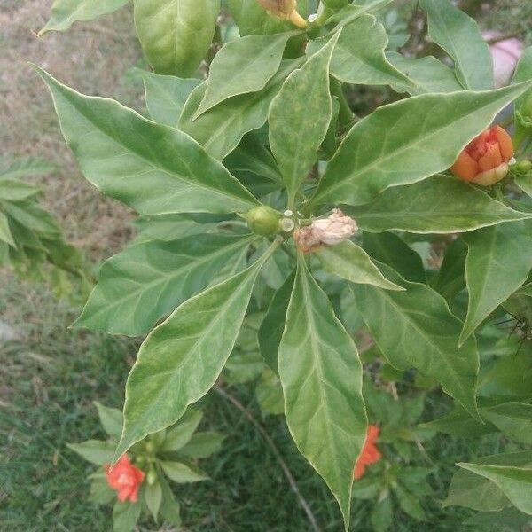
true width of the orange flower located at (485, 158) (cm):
3
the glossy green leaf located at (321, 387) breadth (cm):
4
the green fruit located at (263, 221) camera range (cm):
48
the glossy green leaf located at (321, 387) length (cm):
13
